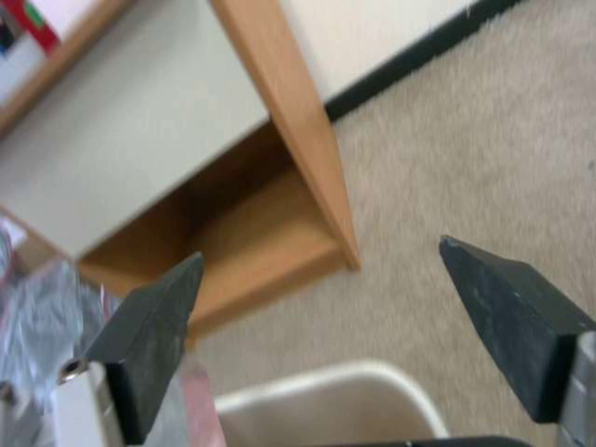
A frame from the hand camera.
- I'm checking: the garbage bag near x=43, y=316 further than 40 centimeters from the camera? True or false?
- True
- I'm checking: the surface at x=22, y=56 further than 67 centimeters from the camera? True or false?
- True
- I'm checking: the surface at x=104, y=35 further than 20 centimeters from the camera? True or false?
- True
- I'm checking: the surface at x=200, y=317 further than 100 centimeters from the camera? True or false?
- False
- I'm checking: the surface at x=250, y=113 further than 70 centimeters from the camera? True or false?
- False
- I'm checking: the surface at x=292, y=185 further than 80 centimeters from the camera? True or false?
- False
